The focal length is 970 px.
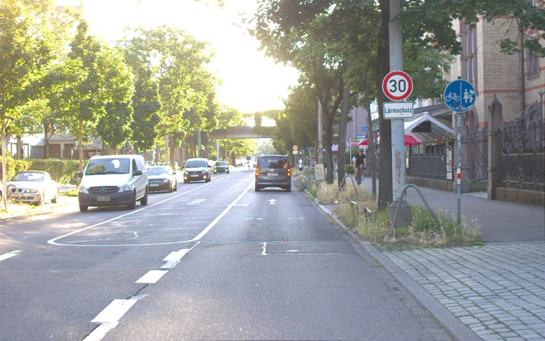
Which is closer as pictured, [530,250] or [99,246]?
[530,250]

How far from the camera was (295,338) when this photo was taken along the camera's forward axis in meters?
8.26

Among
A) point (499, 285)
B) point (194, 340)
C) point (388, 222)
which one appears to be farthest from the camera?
point (388, 222)

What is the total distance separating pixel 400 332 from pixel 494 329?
83cm

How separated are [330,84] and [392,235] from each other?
102ft

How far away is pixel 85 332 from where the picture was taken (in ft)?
28.2

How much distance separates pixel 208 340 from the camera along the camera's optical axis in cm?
828

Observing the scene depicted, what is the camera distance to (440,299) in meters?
10.3

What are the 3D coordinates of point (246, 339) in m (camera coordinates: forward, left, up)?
(8.25, 0.20, -1.45)

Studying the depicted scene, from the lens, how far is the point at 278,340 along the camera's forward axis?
27.1 feet

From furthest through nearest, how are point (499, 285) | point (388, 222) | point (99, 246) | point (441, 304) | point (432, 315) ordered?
point (388, 222)
point (99, 246)
point (499, 285)
point (441, 304)
point (432, 315)

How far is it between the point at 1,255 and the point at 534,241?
8730 mm

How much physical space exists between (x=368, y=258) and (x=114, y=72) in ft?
117

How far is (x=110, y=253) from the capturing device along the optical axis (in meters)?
16.1

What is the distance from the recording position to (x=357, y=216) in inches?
881

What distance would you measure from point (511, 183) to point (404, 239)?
12.1 m

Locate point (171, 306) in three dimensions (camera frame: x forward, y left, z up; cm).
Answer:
(1003, 103, -143)

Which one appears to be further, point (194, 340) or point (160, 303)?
point (160, 303)

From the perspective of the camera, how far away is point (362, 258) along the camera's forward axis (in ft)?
49.1

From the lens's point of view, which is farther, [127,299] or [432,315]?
[127,299]

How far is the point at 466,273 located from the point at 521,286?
1349mm

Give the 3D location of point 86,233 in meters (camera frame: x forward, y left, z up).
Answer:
(20.91, 3.96, -1.42)

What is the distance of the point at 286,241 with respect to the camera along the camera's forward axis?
18.1 metres
